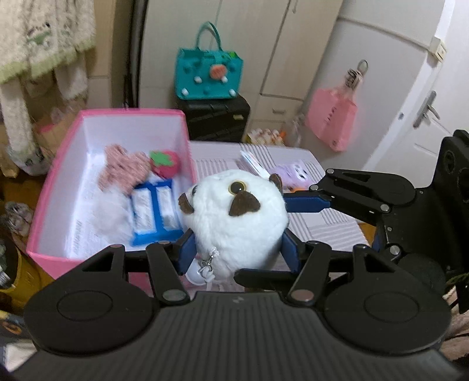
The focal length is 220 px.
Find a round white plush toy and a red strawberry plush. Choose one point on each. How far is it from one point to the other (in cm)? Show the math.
Round white plush toy: at (239, 218), depth ≈ 13.4 cm
Red strawberry plush: at (166, 163), depth ≈ 39.0 cm
Offset across the image ≈ 14.4 cm
Depth offset = 39.0 - 13.4 = 25.6 cm
Distance = √(offset across the image² + depth offset²) = √(14.4² + 25.6²) = 29.4 cm
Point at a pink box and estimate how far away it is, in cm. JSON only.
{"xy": [53, 176], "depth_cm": 21.9}
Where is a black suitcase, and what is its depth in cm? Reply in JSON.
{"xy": [217, 117], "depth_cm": 100.2}
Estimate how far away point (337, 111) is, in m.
1.024
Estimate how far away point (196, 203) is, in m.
0.144
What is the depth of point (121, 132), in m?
0.378
